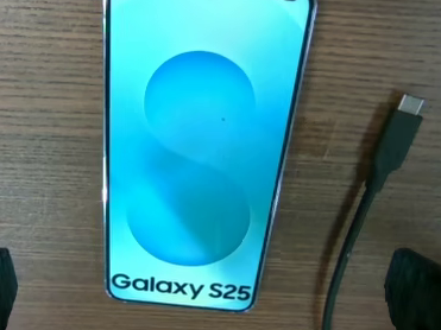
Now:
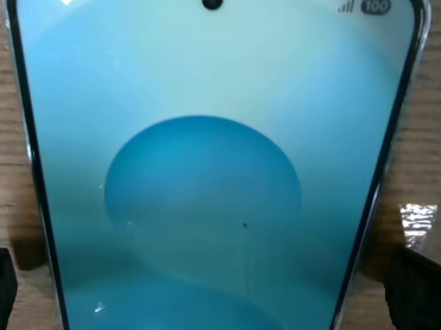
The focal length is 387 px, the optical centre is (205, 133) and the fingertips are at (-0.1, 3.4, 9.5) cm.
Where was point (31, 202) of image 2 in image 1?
[94, 109]
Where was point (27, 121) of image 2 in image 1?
[106, 53]
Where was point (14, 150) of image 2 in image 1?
[89, 74]
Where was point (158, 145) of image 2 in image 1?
[177, 70]
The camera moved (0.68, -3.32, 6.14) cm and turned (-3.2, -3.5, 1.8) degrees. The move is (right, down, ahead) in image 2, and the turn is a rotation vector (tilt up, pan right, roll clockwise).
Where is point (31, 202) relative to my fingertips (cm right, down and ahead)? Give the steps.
In image 1: (94, 109)
Lens distortion: small
Corrected for the turn = (94, 109) rotated by (3.2, 3.5, -1.8) degrees = (118, 91)
Disparity in y = 91 - 202 = -111 px
Pixels from centre = 91 - 133 = -42 px
Depth = (focal length · move down - pixels from centre · move ahead) / disparity = (387 · (-3.32) - (-42) · 6.14) / (-111) = (-1284.84 - (-257.88)) / (-111) = -1026.96 / (-111) = 9.3 cm
Right of the camera = (x - centre x) · depth / focal length = (31 - 205) · 9.3 / 387 = -4.2 cm
Down from the camera = (y - centre y) · depth / focal length = (202 - 133) · 9.3 / 387 = 1.7 cm
Offset = (right, down, depth) - fingertips = (-4.2, 1.7, 9.3) - (-0.1, 3.4, 9.5) = (-4.1, -1.7, -0.2) cm
Between the fingers? maybe
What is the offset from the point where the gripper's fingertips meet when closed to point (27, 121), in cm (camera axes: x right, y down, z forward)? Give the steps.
In image 1: (106, 53)
Lens distortion: small
Corrected for the turn = (106, 53) rotated by (3.2, 3.5, -1.8) degrees = (127, 34)
Disparity in x = 127 - 27 = 100 px
Pixels from centre = 127 - 205 = -78 px
Depth = (focal length · move right - pixels from centre · move ahead) / disparity = (387 · 0.68 - (-78) · 6.14) / 100 = (263.16 - (-478.92)) / 100 = 742.08 / 100 = 7.4 cm
Right of the camera = (x - centre x) · depth / focal length = (27 - 205) · 7.4 / 387 = -3.4 cm
Down from the camera = (y - centre y) · depth / focal length = (121 - 133) · 7.4 / 387 = -0.2 cm
Offset = (right, down, depth) - fingertips = (-3.4, -0.2, 7.4) - (-0.1, 3.4, 9.5) = (-3.3, -3.6, -2.1) cm
Between the fingers? no
